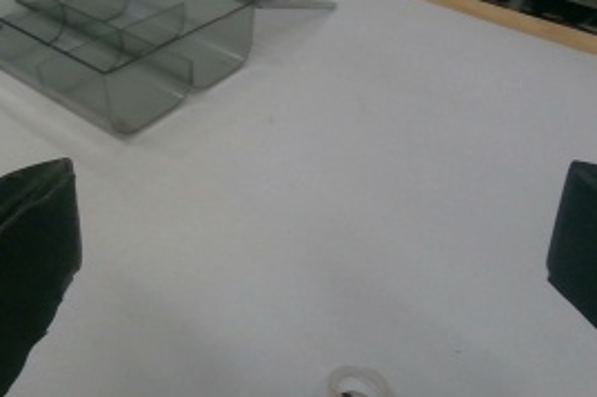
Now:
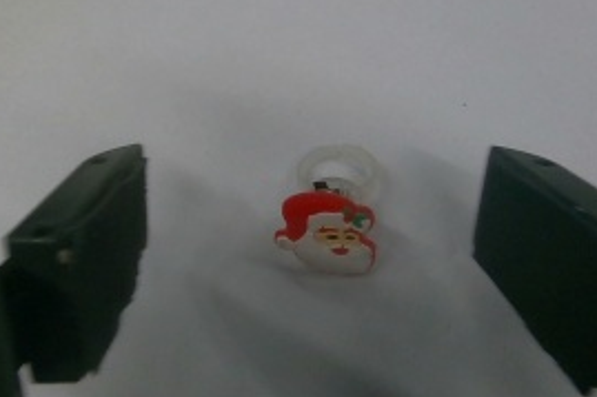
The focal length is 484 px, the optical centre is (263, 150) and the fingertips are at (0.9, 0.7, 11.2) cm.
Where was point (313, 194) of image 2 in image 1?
out of view
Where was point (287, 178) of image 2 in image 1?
[320, 385]
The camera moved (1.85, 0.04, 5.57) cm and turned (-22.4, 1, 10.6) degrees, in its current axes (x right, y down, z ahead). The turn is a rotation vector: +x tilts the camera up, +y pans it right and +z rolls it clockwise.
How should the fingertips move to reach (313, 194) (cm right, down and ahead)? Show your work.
In image 1: out of view, so can't triangulate
Depth ≈ 10.3 cm
Right of the camera = (x - centre x) × depth / focal length = (313 - 263) × 10.3 / 484 = 1.1 cm
Down from the camera = (y - centre y) × depth / focal length = (194 - 150) × 10.3 / 484 = 0.9 cm
Offset = (right, down, depth) - fingertips = (1.1, 0.9, 10.3) - (0.9, 0.7, 11.2) = (0.2, 0.2, -0.9) cm
If I closed now, would that point be between the fingertips? yes
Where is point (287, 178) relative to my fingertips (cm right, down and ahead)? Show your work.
In image 1: (320, 385)
Lens distortion: small
Corrected for the turn = (320, 385) rotated by (22.4, -1, -10.6) degrees = (328, 168)
Disparity in x = 328 - 287 = 41 px
Pixels from centre = 328 - 263 = 65 px
Depth = (focal length × move right - pixels from centre × move ahead) / disparity = (484 × 1.85 - 65 × 5.57) / 41 = (895.4 - 362.05) / 41 = 533.35 / 41 = 13.0 cm
Right of the camera = (x - centre x) × depth / focal length = (287 - 263) × 13.0 / 484 = 0.6 cm
Down from the camera = (y - centre y) × depth / focal length = (178 - 150) × 13.0 / 484 = 0.8 cm
Offset = (right, down, depth) - fingertips = (0.6, 0.8, 13.0) - (0.9, 0.7, 11.2) = (-0.3, 0.1, 1.8) cm
If I closed now, would that point be between the fingertips? no
